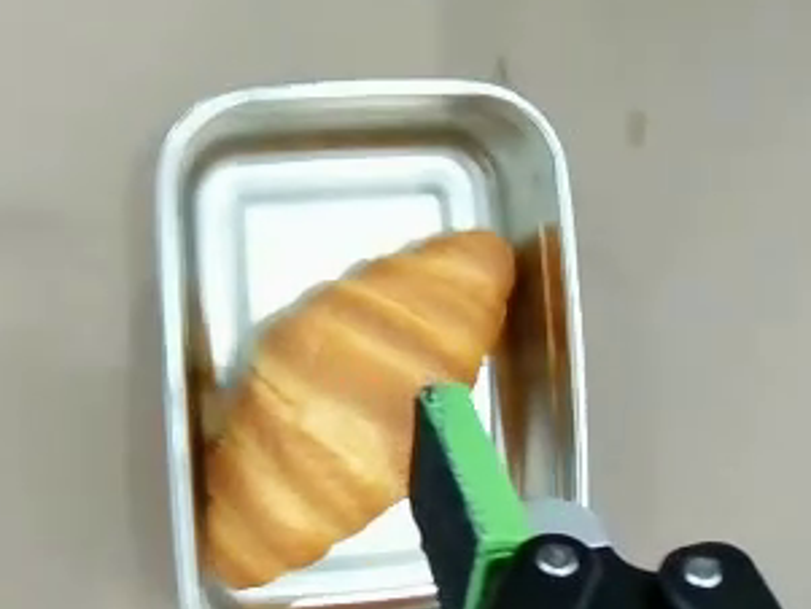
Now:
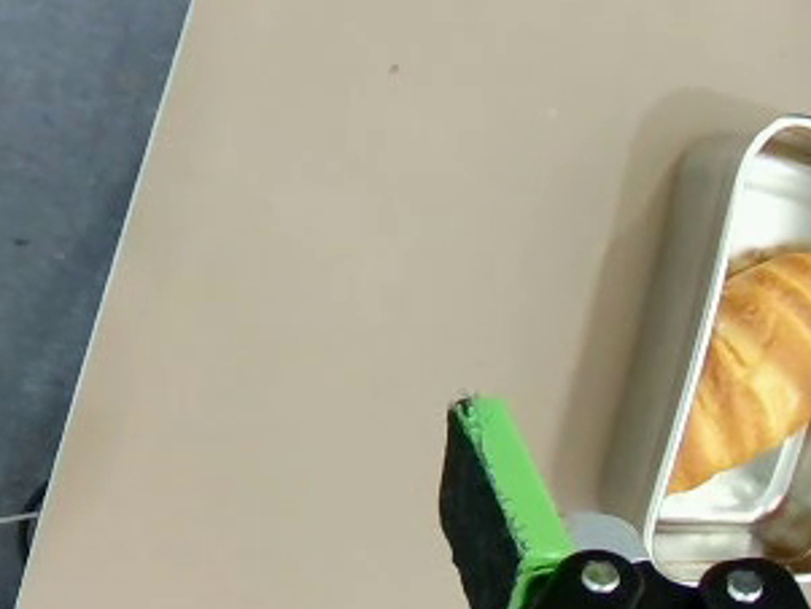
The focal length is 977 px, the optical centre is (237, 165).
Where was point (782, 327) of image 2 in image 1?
[332, 347]
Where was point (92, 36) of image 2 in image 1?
hidden
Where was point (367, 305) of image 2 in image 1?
out of view
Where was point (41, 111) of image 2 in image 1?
out of view
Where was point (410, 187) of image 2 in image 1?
out of view
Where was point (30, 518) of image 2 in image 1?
out of view
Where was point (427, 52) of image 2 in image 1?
out of view
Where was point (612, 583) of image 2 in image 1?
on the gripper
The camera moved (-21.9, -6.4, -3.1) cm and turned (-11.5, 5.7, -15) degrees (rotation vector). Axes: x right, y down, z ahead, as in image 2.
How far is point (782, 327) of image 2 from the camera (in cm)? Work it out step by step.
In image 1: (332, 347)
Lens distortion: too large to triangulate
Depth by eye ≈ 33.4 cm
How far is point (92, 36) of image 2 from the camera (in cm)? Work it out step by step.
In image 1: hidden, so can't triangulate
Depth by eye ≈ 117.9 cm
